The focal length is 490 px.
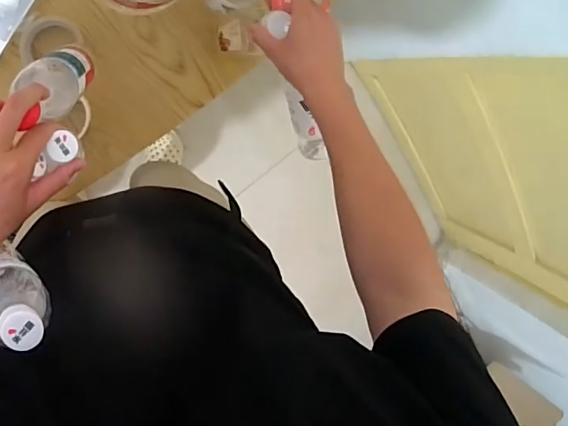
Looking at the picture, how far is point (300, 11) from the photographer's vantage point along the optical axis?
524mm

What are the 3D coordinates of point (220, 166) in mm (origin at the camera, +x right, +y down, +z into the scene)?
(-202, -149, 1543)

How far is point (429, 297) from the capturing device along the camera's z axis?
0.434 metres

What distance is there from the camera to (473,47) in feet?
3.395

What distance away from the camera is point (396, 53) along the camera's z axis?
1331 mm

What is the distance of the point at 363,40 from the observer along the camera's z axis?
140.2 cm

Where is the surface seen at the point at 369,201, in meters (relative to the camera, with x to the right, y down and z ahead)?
(0.084, -0.011, 0.473)

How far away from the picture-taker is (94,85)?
69.5 centimetres

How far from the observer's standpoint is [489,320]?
1.753 metres

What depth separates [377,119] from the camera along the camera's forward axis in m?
1.776

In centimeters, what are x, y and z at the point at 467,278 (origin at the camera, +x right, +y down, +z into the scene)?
(74.5, 25.0, 184.4)

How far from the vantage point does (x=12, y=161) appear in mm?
326
